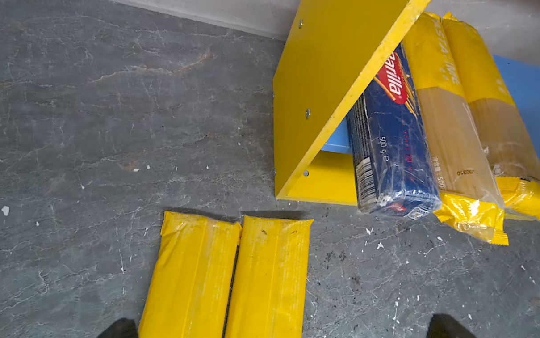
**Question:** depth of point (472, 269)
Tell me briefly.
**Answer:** 17.7 inches, roughly.

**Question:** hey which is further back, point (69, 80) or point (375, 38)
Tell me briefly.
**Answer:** Point (69, 80) is the more distant one.

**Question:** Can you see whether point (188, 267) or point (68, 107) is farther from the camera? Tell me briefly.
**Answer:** The farther one is point (68, 107).

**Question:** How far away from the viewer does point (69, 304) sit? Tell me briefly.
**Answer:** Point (69, 304) sits about 12.3 inches away.

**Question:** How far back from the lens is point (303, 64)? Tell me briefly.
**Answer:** Estimated at 13.7 inches.

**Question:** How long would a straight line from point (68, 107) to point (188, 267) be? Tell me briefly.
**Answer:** Roughly 9.9 inches.

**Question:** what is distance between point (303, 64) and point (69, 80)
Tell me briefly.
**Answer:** Looks like 12.3 inches.

